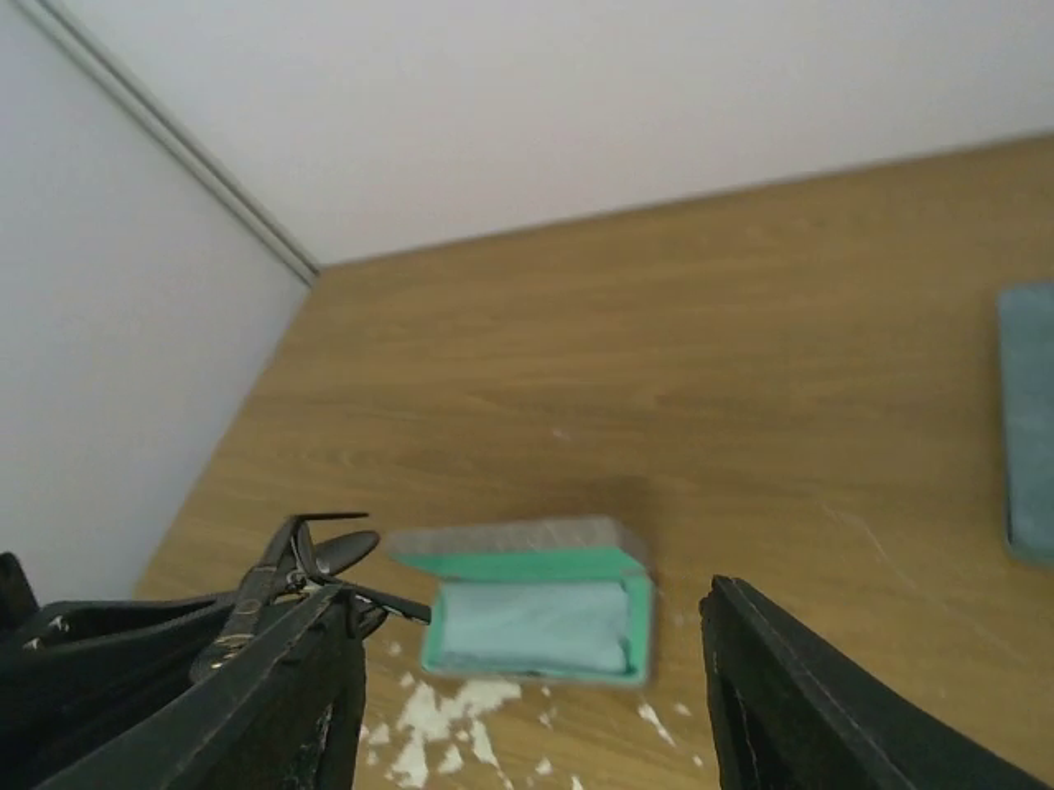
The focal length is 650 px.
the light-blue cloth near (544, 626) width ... 0.055 m
